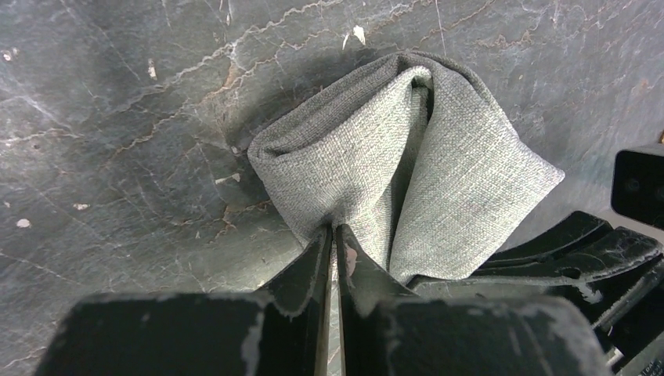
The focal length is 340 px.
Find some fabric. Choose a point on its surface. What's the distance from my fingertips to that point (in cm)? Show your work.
Where the fingertips would meet: at (332, 231), depth ≈ 14.9 cm
Fabric: at (397, 158), depth ≈ 13.4 cm
Ahead = object depth − fingertip depth = 13.4 − 14.9 = -1.5 cm
Right of the fingertips ≈ 2.6 cm
Down from the fingertips ≈ -3.1 cm
Distance = √(ahead² + right² + down²) = √((-1.5)² + 2.6² + (-3.1)²) = 4.3 cm
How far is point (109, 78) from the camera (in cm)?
9.3
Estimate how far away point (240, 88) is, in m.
0.114
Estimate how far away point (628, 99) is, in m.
0.307
